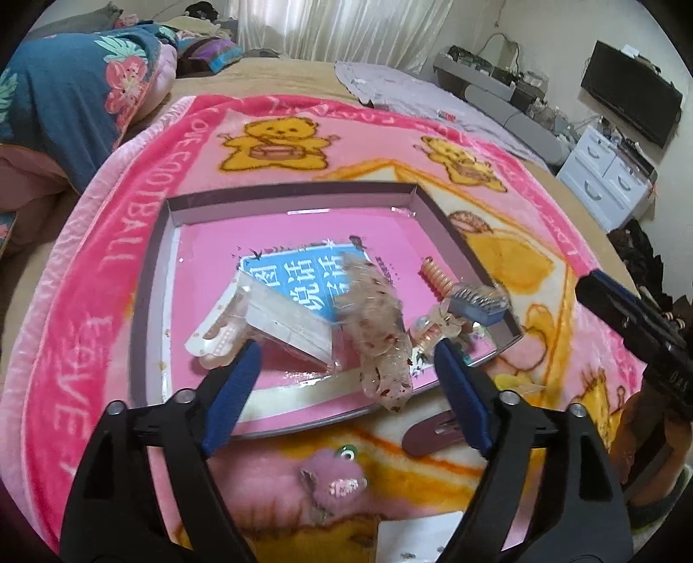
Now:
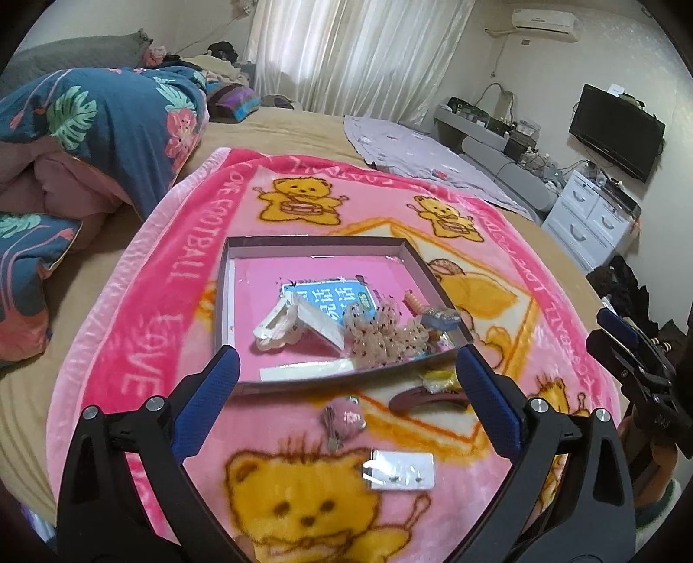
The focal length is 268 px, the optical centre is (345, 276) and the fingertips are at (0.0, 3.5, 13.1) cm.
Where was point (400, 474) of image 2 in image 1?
[415, 549]
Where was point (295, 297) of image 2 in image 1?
[252, 282]
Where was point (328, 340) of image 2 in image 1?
[301, 351]
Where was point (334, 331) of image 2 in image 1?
[312, 335]
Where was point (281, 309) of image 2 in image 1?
[229, 303]
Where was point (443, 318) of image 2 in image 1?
[483, 304]
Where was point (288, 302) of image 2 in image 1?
[241, 291]
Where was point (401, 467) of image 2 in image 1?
[418, 539]
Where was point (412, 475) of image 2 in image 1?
[432, 547]
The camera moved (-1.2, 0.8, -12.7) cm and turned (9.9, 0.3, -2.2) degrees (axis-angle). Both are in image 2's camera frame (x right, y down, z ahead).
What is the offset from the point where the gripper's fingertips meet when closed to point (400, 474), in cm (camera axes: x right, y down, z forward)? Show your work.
Match in image 1: (415, 549)
Lens distortion: too large to triangulate
Depth by eye ≈ 19.5 cm
Right of the camera ≈ 5.1 cm
Down from the camera ≈ 18.5 cm
From the fingertips = (right, down, depth) - fingertips = (5.1, 18.5, 19.5) - (0.0, 3.5, 13.1) = (5.1, 15.0, 6.4) cm
Between the fingers? no
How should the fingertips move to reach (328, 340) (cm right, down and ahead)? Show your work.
Match in image 1: (301, 351)
Lens distortion: small
Corrected for the turn = (301, 351) rotated by (-9.9, -0.3, 2.2) degrees = (293, 402)
Parallax in y = 402 - 340 = 62 px
Pixels from centre = 402 - 276 = 126 px
Depth = (focal length × move down - pixels from centre × move ahead) / parallax = (268 × 0.8 - 126 × (-12.7)) / 62 = (214.4 - (-1600.2)) / 62 = 1814.6 / 62 = 29.3 cm
Right of the camera ≈ -1.9 cm
Down from the camera ≈ 7.2 cm
From the fingertips = (right, down, depth) - fingertips = (-1.9, 7.2, 29.3) - (0.0, 3.5, 13.1) = (-1.9, 3.7, 16.2) cm
Between the fingers? no
